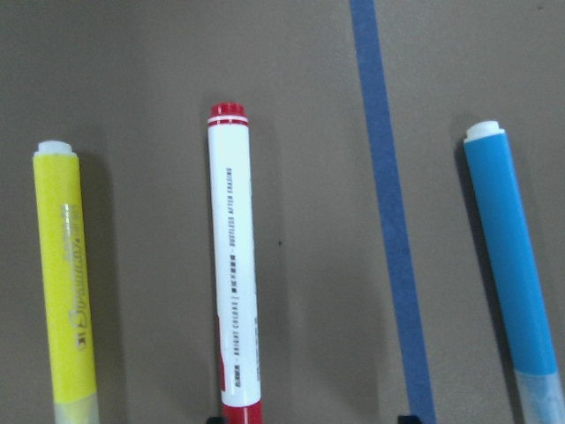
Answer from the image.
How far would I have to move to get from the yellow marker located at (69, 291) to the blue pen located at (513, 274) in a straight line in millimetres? 167 mm.
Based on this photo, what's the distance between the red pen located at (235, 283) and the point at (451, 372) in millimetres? 96 mm.
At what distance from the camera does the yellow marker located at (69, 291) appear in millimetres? 152 mm.
